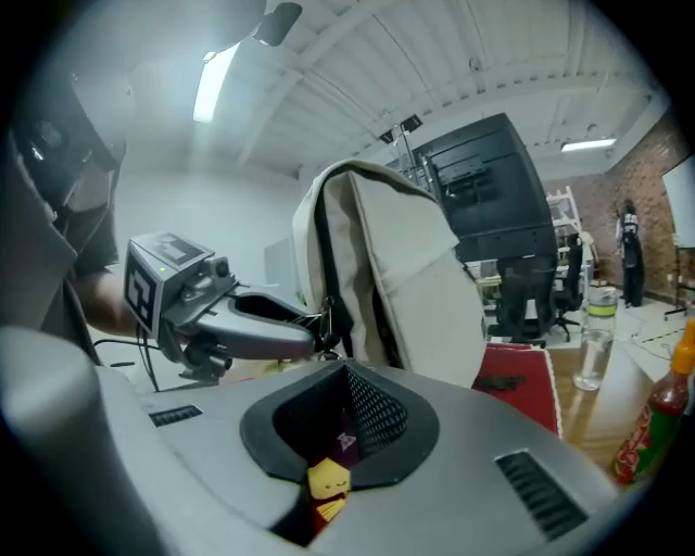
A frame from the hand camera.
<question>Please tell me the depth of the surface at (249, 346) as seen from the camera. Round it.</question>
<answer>~13 cm</answer>
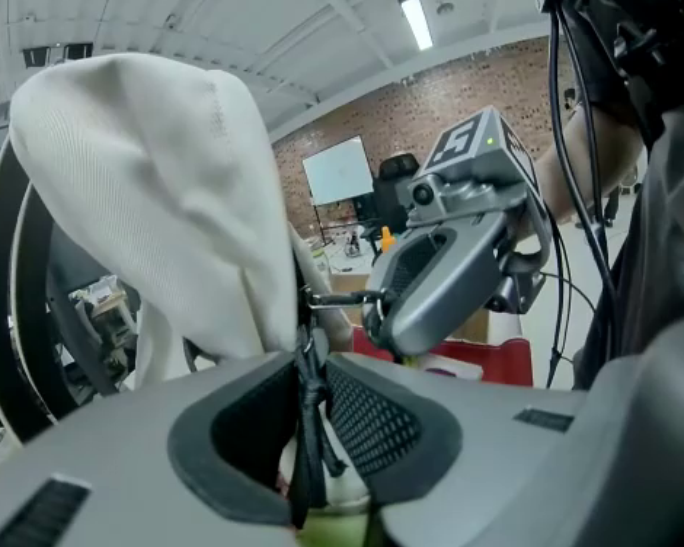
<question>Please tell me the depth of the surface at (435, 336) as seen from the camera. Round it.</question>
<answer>~12 cm</answer>
